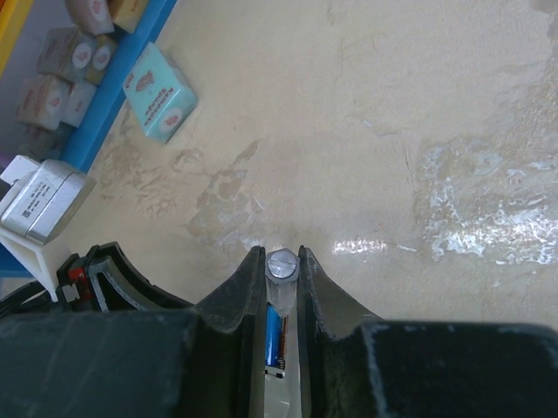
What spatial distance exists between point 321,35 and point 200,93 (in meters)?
0.152

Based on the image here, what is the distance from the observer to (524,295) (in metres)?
0.188

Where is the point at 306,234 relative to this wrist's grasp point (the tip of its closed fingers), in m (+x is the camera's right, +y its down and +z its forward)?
(0.018, -0.002, 0.123)

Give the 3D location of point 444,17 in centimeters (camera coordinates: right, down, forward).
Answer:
(11.3, -14.0, 24.2)

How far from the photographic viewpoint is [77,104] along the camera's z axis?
493 mm

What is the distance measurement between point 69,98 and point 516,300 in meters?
0.568

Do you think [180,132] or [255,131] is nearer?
[255,131]

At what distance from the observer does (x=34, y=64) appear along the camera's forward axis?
0.526 metres

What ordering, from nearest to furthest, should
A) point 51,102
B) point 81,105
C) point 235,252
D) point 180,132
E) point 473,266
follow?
point 473,266
point 235,252
point 180,132
point 51,102
point 81,105

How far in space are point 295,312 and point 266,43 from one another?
0.850ft

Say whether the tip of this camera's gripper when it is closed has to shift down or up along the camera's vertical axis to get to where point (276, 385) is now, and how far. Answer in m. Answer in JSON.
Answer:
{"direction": "down", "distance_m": 0.102}

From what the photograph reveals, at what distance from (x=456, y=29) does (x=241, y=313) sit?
0.253 m

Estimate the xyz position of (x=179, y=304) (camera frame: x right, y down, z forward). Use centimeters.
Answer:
(-8.0, 6.7, 25.5)

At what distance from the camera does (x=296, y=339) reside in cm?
23.8

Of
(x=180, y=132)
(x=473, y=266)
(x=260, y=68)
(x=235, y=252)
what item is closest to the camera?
(x=473, y=266)

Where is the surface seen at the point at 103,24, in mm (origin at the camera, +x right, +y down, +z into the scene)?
(-242, -252, 449)

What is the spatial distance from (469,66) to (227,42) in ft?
0.836

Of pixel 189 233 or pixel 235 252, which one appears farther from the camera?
pixel 189 233

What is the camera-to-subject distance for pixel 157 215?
1.263ft

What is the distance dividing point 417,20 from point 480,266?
0.605ft

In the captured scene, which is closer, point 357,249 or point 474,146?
point 474,146

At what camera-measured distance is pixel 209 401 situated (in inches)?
1.91

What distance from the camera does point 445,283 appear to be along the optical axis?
0.692ft

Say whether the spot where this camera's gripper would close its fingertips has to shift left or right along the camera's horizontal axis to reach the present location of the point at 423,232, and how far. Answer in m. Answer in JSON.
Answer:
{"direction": "right", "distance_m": 0.091}

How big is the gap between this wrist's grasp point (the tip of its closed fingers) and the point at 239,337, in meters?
0.095

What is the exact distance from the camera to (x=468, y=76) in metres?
0.226

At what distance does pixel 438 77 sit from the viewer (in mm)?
237
